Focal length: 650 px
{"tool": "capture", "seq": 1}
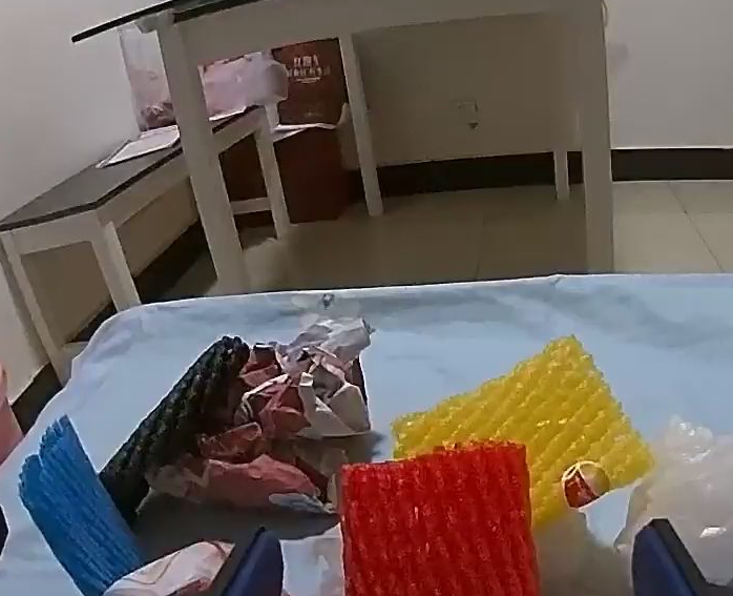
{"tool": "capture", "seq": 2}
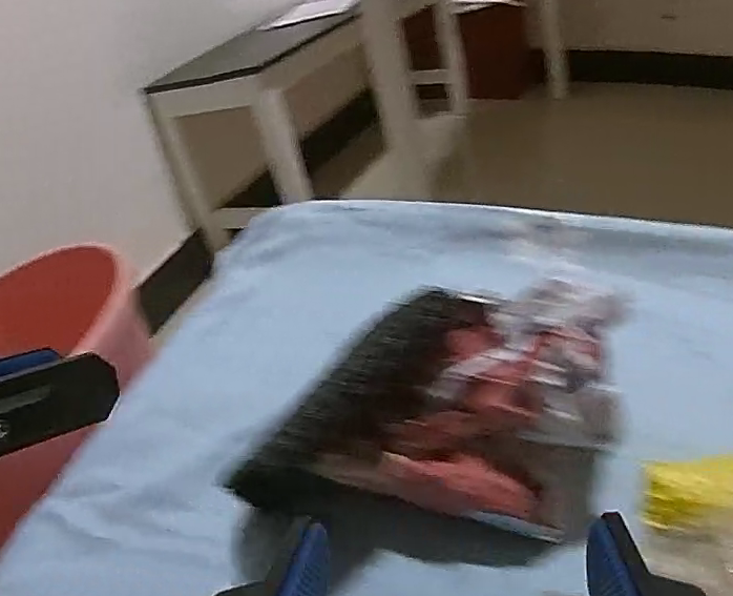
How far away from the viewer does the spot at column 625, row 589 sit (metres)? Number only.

0.08

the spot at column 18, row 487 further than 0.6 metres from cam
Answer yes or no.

no

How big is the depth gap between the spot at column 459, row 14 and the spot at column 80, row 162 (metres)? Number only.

0.66

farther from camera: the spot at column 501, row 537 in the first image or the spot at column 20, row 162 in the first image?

spot at column 20, row 162 in the first image

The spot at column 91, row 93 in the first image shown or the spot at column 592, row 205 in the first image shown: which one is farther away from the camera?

spot at column 91, row 93 in the first image shown

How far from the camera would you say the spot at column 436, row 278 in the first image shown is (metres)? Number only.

1.60

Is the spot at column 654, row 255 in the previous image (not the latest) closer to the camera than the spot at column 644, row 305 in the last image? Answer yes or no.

no

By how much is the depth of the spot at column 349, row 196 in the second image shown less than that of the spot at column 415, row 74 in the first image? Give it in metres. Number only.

0.41

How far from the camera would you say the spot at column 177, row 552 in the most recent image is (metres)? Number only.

0.24

